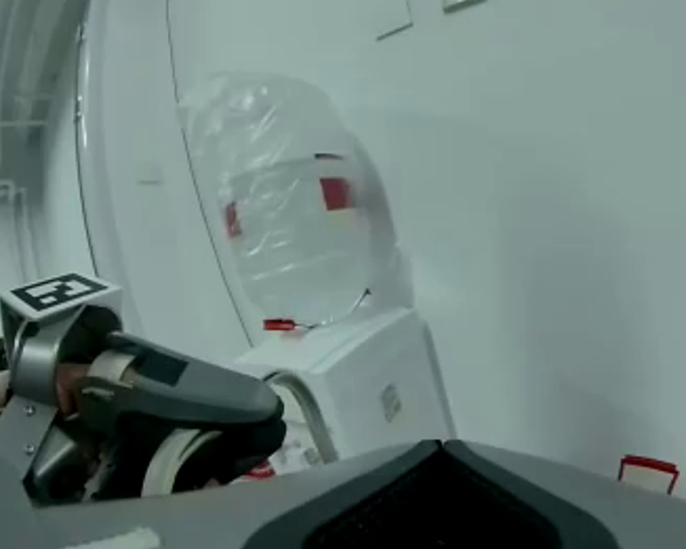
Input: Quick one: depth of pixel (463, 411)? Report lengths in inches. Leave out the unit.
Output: 25.3
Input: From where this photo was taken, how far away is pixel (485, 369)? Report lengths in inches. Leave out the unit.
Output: 23.2
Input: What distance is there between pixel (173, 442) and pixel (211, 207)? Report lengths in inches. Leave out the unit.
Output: 37.6
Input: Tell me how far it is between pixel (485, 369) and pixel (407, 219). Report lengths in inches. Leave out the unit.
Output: 13.8
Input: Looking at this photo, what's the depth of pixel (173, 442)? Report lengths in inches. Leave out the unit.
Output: 5.9
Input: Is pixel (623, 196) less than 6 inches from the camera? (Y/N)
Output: N.
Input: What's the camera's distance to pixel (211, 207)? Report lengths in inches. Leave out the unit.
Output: 39.5
